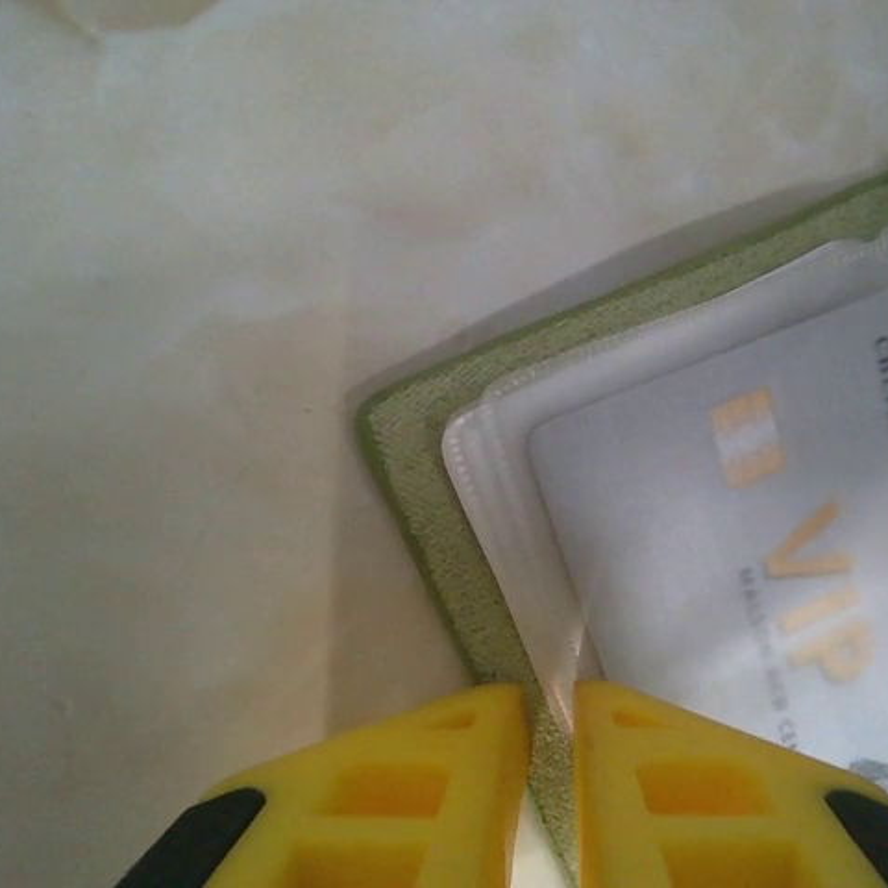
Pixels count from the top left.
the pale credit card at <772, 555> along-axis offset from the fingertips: 1.1 centimeters
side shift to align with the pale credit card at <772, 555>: Right 3.0 centimeters
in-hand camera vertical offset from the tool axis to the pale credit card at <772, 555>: Up 1.8 centimeters
